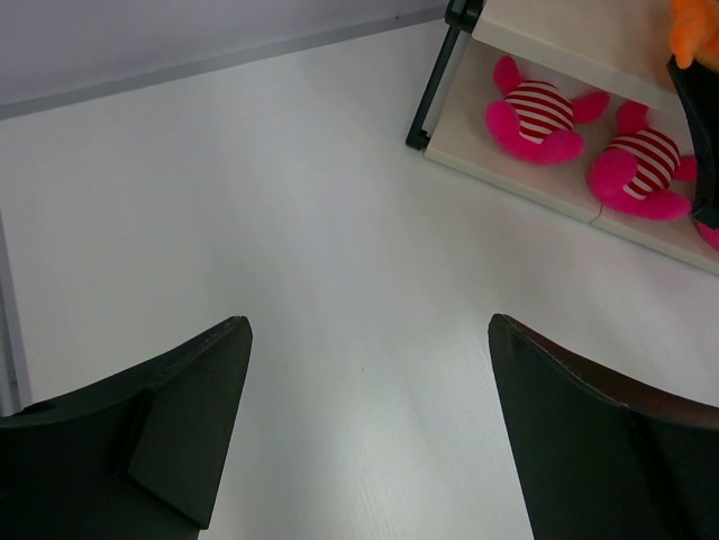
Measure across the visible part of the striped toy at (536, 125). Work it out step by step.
Actual size ≈ 8.7 cm
Endpoints: (524, 159), (551, 85)
Size in the image = √((551 − 524)² + (159 − 85)²) = 79 px
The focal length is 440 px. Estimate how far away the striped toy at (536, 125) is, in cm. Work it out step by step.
Distance from the camera = focal length × actual size ÷ size in the image = 440 × 8.7 ÷ 79 = 48.5 cm
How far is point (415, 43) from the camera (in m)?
0.611
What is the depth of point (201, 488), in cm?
10.7
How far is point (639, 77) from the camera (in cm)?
34.1
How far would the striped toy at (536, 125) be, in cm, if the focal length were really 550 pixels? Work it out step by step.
Distance from the camera = focal length × actual size ÷ size in the image = 550 × 8.7 ÷ 79 = 60.6 cm
